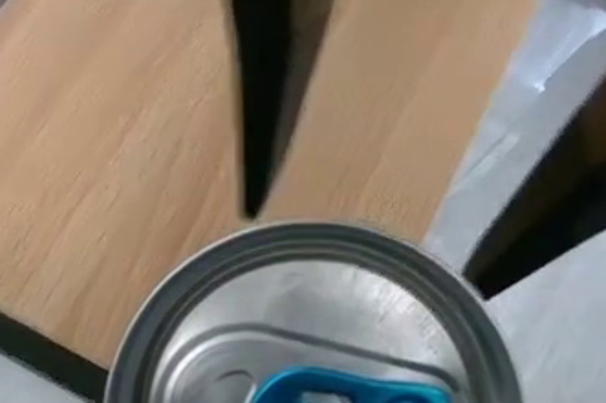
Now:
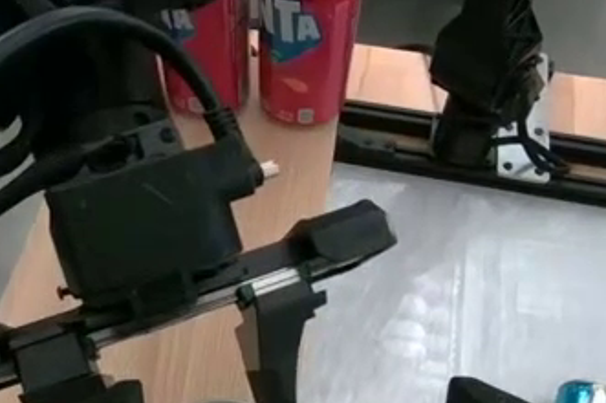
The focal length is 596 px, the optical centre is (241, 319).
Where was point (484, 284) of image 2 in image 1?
out of view
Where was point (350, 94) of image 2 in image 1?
out of view
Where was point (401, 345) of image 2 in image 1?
hidden
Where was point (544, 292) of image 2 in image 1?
out of view
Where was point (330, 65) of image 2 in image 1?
out of view
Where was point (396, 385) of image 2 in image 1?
hidden
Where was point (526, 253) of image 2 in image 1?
out of view
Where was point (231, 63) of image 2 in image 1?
out of view
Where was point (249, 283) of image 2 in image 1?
out of view
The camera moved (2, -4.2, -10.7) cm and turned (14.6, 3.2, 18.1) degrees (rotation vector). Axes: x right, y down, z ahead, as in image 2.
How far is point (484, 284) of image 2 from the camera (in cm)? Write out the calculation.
In image 1: out of view, so can't triangulate
Depth by eye ≈ 55.2 cm
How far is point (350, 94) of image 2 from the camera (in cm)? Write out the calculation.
In image 1: out of view, so can't triangulate
Depth by eye ≈ 67.1 cm
